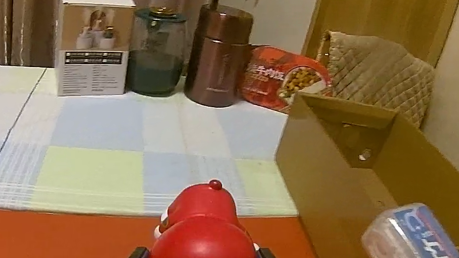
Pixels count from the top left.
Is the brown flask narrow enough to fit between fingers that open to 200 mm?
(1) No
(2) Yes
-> (2)
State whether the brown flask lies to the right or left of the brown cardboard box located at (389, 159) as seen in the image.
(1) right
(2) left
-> (2)
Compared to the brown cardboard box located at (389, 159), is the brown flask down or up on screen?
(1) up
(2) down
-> (1)
